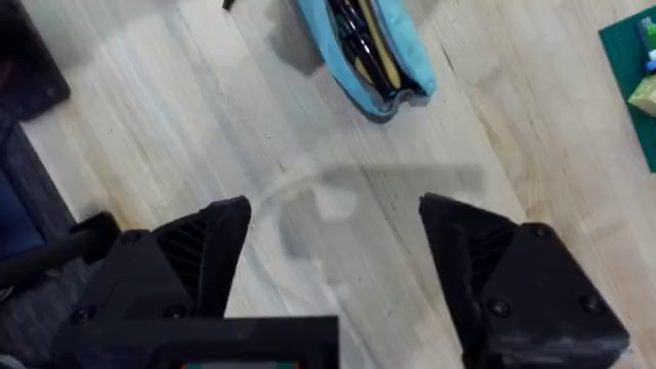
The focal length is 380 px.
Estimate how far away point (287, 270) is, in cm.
42.1
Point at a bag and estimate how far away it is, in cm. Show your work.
Pixel: (363, 31)
Edges: (327, 66), (413, 26)
Size in pixels = √((413 - 327)² + (66 - 26)²) = 95 px
True size ≈ 8.0 cm
Depth = focal length × true size / size in pixels = 380 × 8.0 / 95 = 32.0 cm
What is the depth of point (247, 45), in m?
0.401
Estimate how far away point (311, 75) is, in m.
0.401
